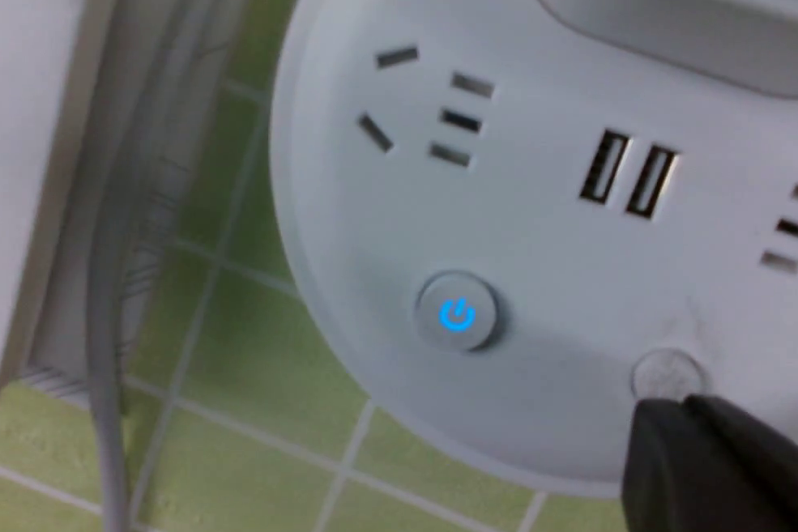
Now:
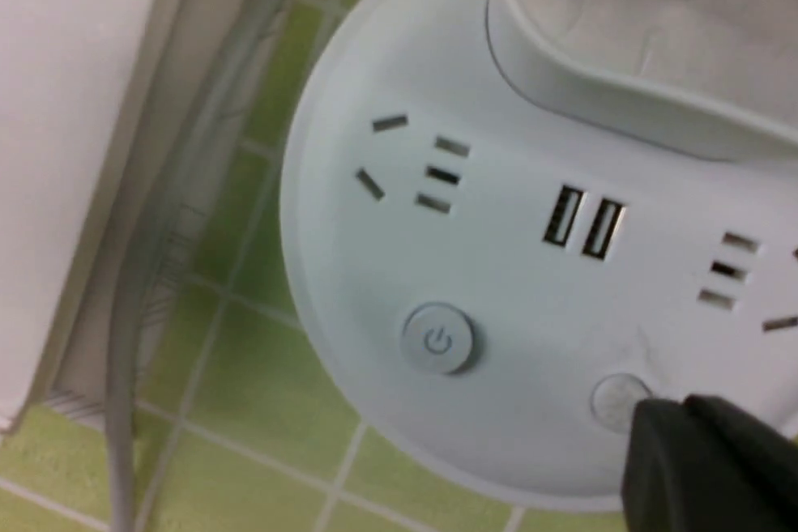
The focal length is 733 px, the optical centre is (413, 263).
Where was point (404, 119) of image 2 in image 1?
[414, 52]
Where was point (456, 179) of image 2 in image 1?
[477, 125]
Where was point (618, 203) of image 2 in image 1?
[670, 151]
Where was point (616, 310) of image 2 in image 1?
[664, 276]
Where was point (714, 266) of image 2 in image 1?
[780, 225]
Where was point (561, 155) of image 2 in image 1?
[604, 92]
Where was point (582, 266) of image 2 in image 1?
[625, 226]
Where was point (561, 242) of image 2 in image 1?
[601, 198]
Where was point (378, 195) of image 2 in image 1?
[385, 146]
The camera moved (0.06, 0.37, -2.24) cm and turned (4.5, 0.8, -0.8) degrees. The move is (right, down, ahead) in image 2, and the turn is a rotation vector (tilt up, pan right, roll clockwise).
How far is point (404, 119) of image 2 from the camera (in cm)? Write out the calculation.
Match in image 1: (414, 52)
Lens distortion: small
Without the rotation = (414, 52) rotated by (-4.5, -0.8, 0.8) degrees = (406, 113)
Parallax in y = 113 - 119 = -6 px, too small to triangulate
Estimated depth ≈ 15.8 cm
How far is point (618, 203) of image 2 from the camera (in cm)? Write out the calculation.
Match in image 1: (670, 151)
Lens distortion: small
Without the rotation = (670, 151) rotated by (-4.5, -0.8, 0.8) degrees = (658, 213)
Parallax in x = 658 - 618 = 40 px
Pixels from centre = 658 - 413 = 245 px
Depth = (focal length × move right - pixels from centre × move ahead) / parallax = (733 × 0.06 - 245 × (-2.24)) / 40 = (43.98 - (-548.8)) / 40 = 592.78 / 40 = 14.8 cm
